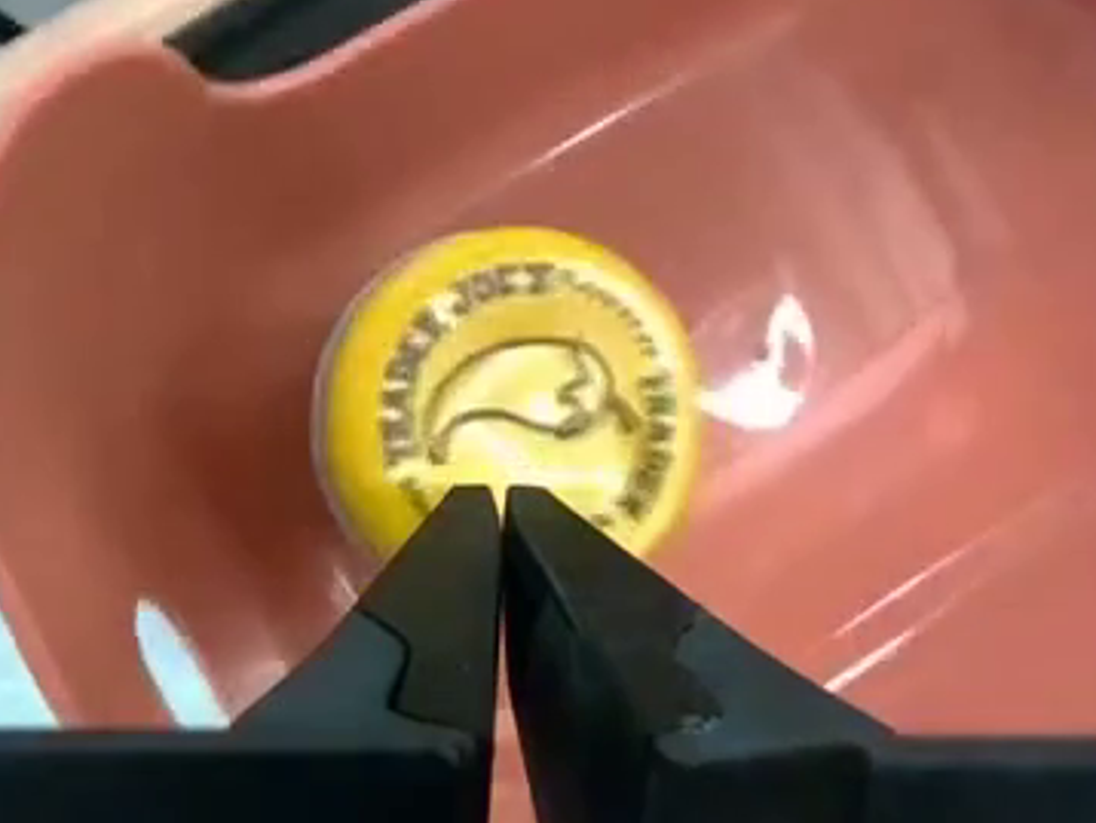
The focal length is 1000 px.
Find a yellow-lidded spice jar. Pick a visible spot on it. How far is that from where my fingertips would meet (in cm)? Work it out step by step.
Where the fingertips would meet: at (505, 536), depth ≈ 11.0 cm
Yellow-lidded spice jar: at (506, 402), depth ≈ 14.4 cm
Forward = object depth − fingertip depth = 14.4 − 11.0 = 3.4 cm
Right of the fingertips ≈ 0.3 cm
Down from the fingertips ≈ -1.3 cm
Straight-line distance = √(forward² + right² + down²) = √(3.4² + 0.3² + (-1.3)²) = 3.7 cm
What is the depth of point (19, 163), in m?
0.12
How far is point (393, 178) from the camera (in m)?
0.21
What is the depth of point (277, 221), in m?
0.19
